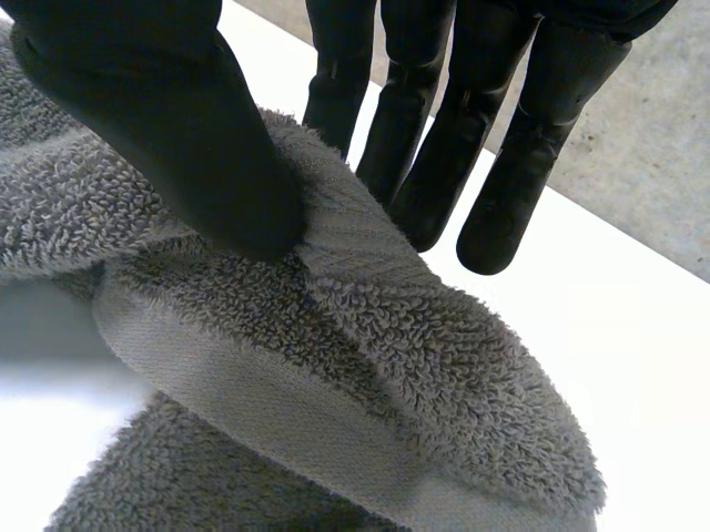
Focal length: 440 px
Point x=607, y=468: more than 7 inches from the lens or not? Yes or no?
Yes

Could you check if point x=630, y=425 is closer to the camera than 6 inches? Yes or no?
No

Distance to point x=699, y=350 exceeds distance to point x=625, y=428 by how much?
Approximately 3.3 inches

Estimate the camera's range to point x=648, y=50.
Approximately 19.3 inches

